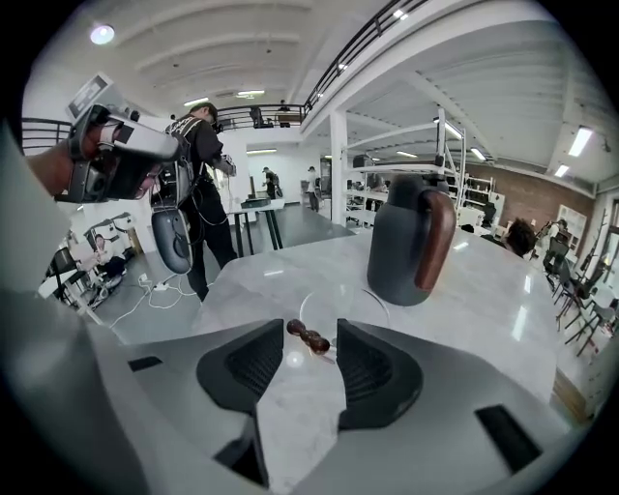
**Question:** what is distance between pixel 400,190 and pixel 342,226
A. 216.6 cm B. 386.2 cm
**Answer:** B

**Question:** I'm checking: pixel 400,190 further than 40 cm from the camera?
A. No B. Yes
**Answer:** A

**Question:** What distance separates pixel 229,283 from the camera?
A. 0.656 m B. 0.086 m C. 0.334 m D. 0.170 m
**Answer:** C

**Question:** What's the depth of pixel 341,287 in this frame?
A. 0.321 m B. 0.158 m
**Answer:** A

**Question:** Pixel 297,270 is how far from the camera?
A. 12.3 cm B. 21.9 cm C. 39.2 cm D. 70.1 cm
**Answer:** C

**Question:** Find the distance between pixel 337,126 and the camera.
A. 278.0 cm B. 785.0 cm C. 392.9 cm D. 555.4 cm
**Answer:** A

